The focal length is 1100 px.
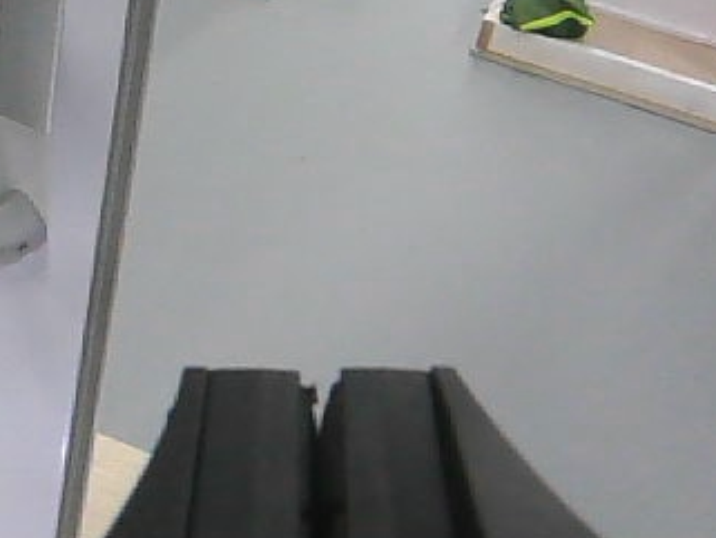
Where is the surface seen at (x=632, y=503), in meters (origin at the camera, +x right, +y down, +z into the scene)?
(0.359, 0.306, 1.516)

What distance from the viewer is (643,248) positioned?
6.684 feet

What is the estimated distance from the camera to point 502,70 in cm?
254.6

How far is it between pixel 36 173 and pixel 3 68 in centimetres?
4.5

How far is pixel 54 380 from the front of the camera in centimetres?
49.5

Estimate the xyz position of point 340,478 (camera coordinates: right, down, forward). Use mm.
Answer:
(-2, 17, 95)

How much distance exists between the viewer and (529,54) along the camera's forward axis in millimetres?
2552

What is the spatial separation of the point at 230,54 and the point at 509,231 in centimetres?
74.5

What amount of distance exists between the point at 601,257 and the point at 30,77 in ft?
5.459

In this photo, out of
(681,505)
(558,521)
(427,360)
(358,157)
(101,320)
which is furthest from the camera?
(358,157)

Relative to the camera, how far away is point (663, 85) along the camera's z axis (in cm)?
252.6

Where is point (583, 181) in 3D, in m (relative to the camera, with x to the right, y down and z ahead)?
(0.442, -0.173, 2.195)

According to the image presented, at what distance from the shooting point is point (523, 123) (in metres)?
2.346

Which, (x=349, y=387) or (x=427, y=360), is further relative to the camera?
(x=427, y=360)

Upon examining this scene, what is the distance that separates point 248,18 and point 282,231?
84.1 centimetres

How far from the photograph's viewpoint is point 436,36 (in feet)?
8.603

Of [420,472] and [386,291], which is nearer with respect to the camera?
[420,472]

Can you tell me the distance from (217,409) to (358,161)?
1.976 meters

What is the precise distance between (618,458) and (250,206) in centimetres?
71.4

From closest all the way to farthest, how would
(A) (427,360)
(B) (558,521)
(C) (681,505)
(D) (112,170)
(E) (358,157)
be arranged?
(B) (558,521) < (D) (112,170) < (C) (681,505) < (A) (427,360) < (E) (358,157)

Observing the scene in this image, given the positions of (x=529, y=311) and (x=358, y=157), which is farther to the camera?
(x=358, y=157)

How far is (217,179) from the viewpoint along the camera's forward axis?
6.276 feet

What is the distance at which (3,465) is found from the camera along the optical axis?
530mm
